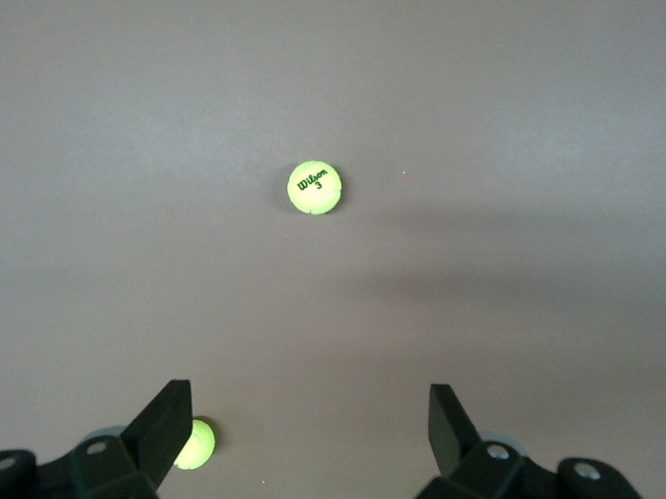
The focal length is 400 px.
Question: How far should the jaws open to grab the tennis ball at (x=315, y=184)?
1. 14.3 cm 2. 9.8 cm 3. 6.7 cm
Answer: 3

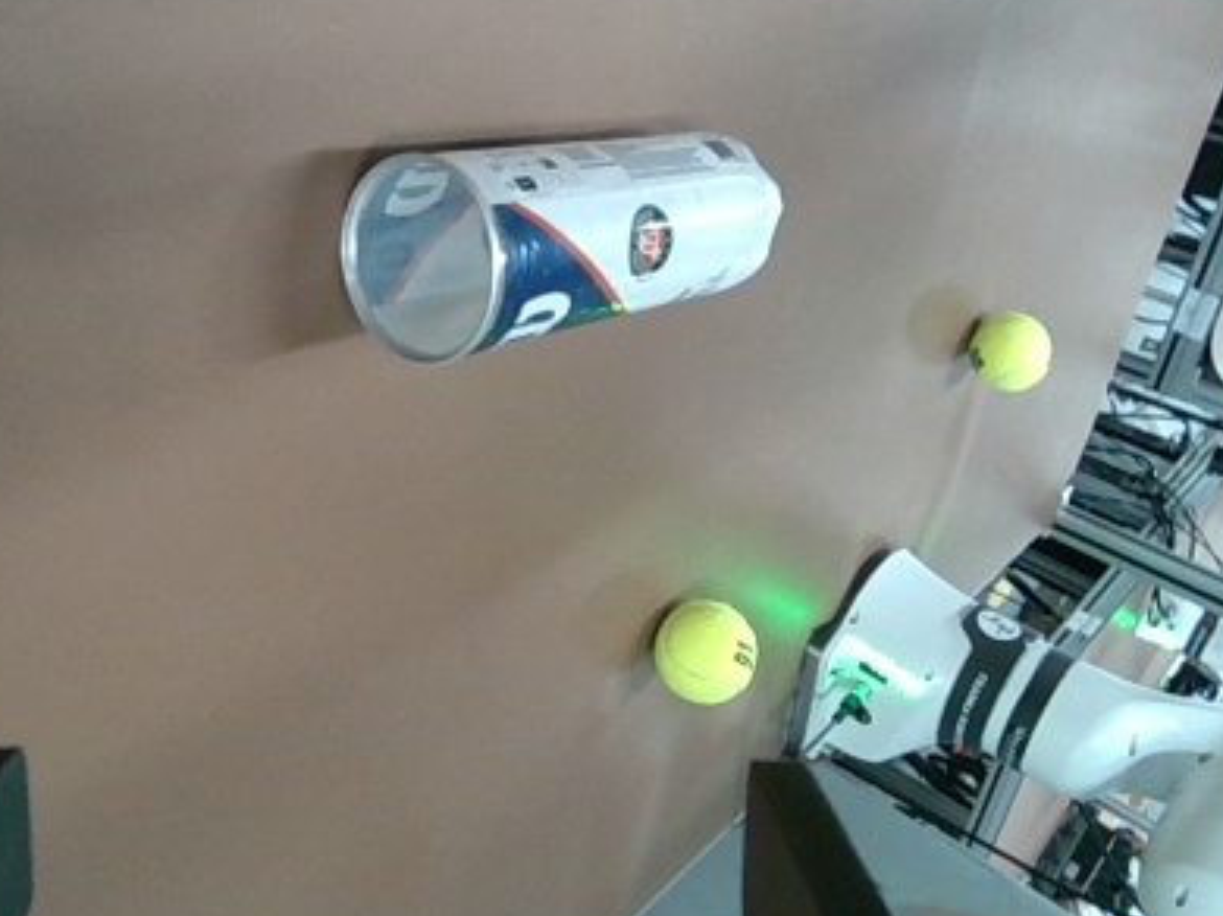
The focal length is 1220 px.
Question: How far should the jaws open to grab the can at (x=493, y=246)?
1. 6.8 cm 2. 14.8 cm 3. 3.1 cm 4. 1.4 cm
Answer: 1

